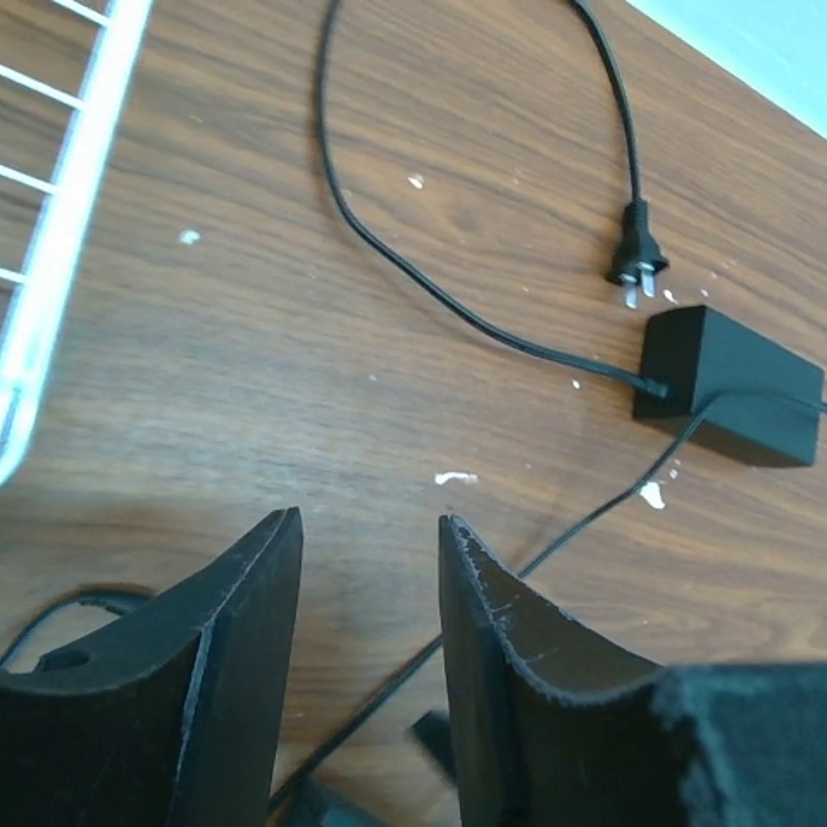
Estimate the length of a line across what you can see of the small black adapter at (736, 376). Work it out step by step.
Physical size ~ 6.3 cm
Endpoints: (709, 446), (754, 333)
Apparent size = sqrt((754 - 709)**2 + (446 - 333)**2) = 122 px
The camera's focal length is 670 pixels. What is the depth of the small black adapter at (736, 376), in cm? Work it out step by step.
Distance from the camera = focal length * physical size / apparent size = 670 * 6.3 / 122 = 34.6 cm
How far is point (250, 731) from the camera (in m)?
0.100
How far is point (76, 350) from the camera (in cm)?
22.4
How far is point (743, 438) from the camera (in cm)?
33.9
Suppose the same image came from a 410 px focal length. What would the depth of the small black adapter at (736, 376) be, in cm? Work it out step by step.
Distance from the camera = focal length * physical size / apparent size = 410 * 6.3 / 122 = 21.2 cm
